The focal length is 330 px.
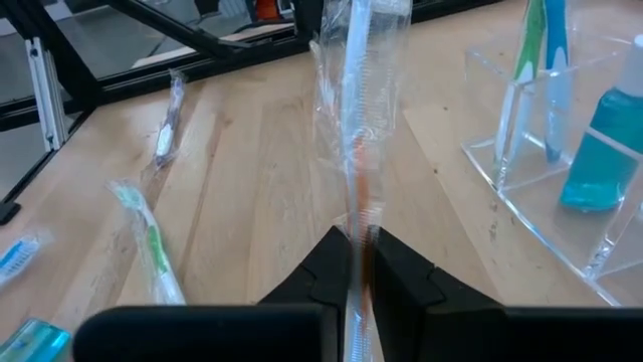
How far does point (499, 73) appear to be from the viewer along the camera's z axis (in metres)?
0.317

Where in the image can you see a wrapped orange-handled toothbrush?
(358, 151)

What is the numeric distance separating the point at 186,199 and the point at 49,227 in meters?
0.136

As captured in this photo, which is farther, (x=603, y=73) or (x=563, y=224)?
(x=603, y=73)

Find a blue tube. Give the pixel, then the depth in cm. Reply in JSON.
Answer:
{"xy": [603, 141], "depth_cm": 15.3}

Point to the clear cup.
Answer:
(548, 191)

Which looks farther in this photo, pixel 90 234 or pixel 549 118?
pixel 90 234

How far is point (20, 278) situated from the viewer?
25.4 centimetres

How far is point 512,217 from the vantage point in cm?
19.7

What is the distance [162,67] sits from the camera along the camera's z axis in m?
0.511

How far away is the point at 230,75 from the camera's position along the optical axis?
466mm

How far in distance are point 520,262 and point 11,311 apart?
33.9 centimetres

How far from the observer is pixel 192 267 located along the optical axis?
0.733 ft

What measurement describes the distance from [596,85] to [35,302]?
47.1 centimetres

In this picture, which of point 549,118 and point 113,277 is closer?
point 549,118

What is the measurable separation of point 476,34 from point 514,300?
0.343 meters

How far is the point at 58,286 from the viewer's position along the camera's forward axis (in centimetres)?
23.9

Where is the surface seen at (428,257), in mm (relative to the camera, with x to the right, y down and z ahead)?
(62, 44, 190)

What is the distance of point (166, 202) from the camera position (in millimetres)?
284

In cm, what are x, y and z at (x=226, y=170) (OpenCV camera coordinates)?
(-8.9, -1.1, 29.9)
